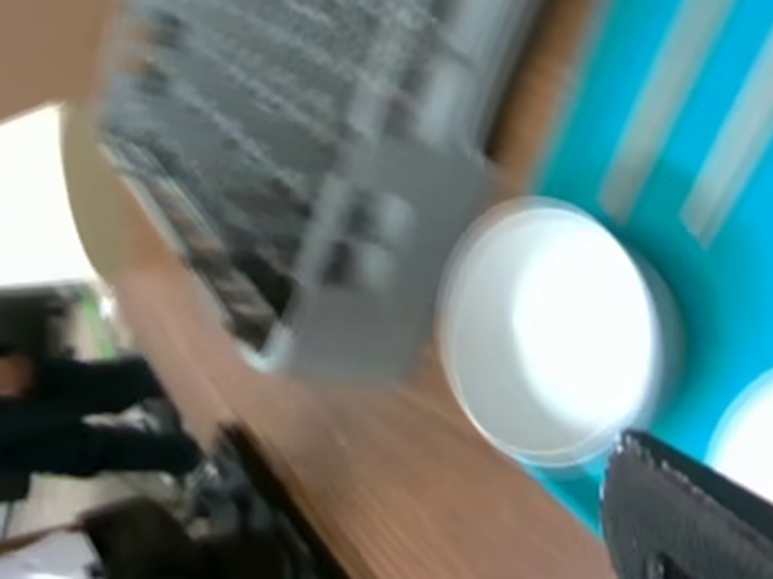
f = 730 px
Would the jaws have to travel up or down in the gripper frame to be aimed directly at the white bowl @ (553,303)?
You'd move down.

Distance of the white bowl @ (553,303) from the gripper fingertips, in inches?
My estimate: 12.6 inches.

